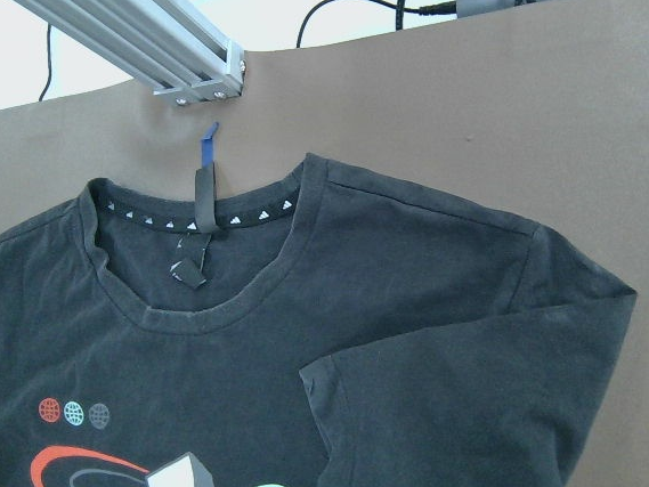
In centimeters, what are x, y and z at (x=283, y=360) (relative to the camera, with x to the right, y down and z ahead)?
(-2.5, 7.3, 32.6)

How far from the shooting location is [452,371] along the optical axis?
27.0cm

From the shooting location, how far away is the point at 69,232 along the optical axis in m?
0.420

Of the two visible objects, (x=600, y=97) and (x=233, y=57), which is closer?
(x=600, y=97)

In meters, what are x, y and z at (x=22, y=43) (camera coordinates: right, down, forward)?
(-0.382, -0.252, 0.679)

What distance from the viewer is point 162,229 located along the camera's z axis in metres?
0.385

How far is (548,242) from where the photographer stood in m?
0.272

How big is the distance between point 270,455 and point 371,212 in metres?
0.158

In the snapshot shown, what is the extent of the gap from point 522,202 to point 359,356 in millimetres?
125

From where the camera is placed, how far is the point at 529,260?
0.275 metres

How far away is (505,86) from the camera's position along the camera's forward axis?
0.305 m

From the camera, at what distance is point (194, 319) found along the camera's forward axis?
1.163 ft

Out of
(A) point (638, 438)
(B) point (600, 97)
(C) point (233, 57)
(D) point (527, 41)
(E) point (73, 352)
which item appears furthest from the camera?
(E) point (73, 352)

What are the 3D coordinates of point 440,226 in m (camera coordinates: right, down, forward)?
(0.066, -0.010, 0.299)

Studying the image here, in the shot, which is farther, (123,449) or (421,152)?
(123,449)

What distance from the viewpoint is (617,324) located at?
0.828 feet

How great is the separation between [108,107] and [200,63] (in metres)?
0.134

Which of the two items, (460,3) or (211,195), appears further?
(460,3)

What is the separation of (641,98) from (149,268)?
0.325 m

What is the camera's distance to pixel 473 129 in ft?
1.009

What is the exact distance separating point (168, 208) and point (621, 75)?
300mm

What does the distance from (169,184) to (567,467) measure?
31.3 cm

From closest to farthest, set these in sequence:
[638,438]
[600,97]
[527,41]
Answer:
[638,438]
[600,97]
[527,41]
